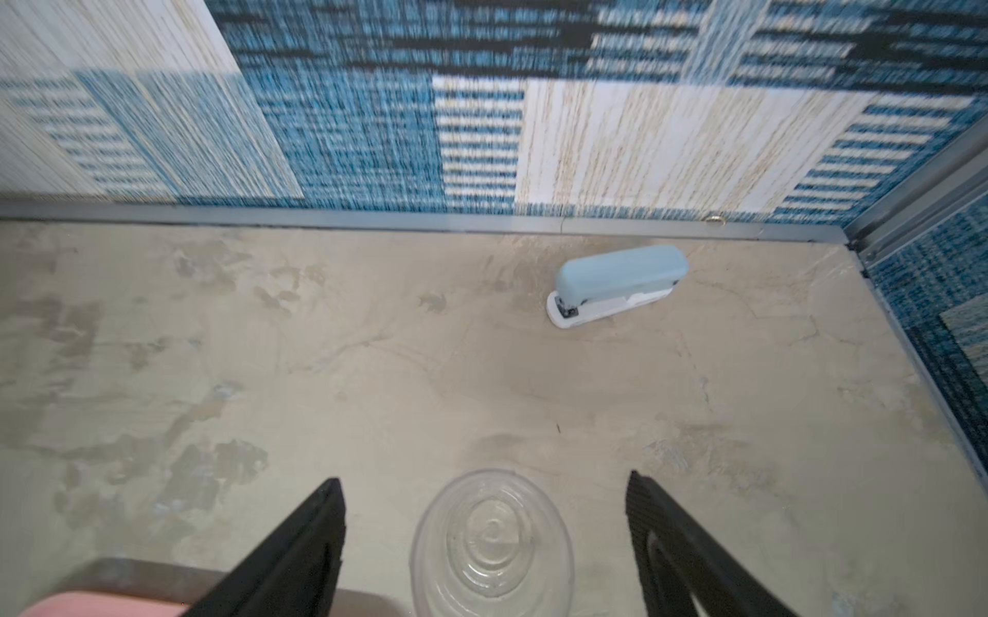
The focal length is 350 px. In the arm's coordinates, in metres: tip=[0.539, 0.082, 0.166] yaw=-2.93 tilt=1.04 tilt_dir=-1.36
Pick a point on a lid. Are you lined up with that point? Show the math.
Lid: pixel (492, 551)
Where the gripper would land, going straight down: (488, 528)
Error right in the picture ≈ 0.002 m
Error up in the picture ≈ -0.011 m
Picture right, in the arm's axes = (cos(yaw), sin(yaw)) = (cos(-2.93), sin(-2.93)) = (-0.978, -0.210)
Picture up, in the arm's axes = (-sin(yaw), cos(yaw)) = (0.210, -0.978)
Move = error right · picture right + error up · picture up = 0.002 · (-0.978, -0.210) + (-0.011) · (0.210, -0.978) = (-0.004, 0.010) m
Goal = tip + move = (0.539, 0.082) + (-0.004, 0.010) = (0.535, 0.092) m
Distance to move = √((-0.004)² + 0.010²) = 0.011 m
Lined up (within 0.02 m)? 0.011 < 0.02, so yes
